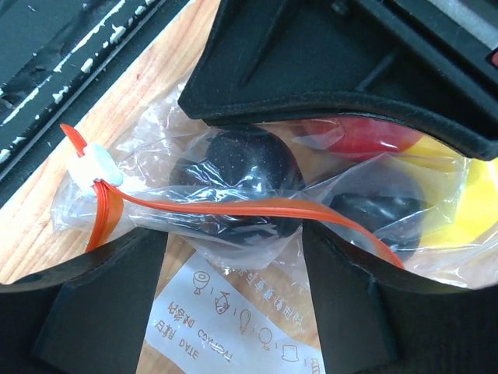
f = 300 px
Horizontally, the orange zip strip is offset from the gripper to the left.
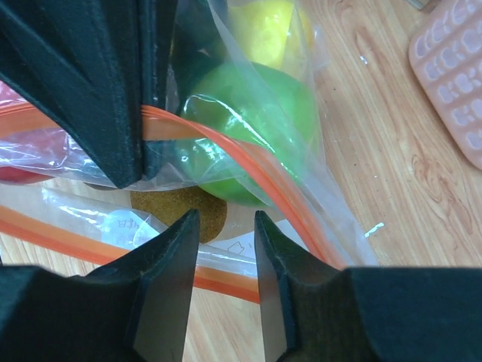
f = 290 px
Horizontally, the green apple at (254, 107) is offset from the gripper to the right.
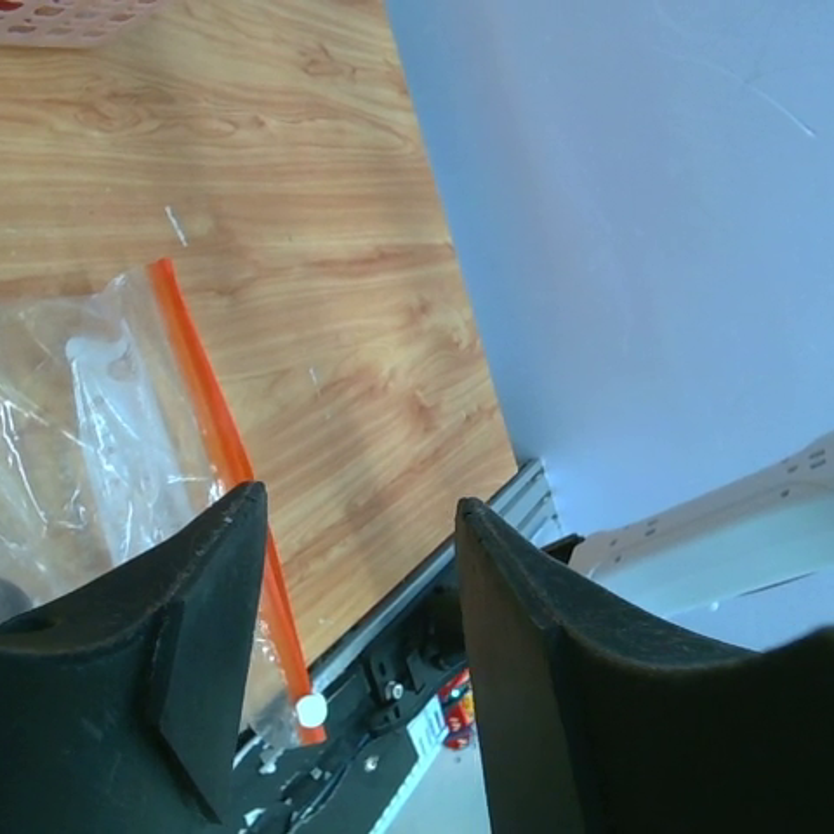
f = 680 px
Horizontally, the orange zip strip is offset from the gripper to the left.
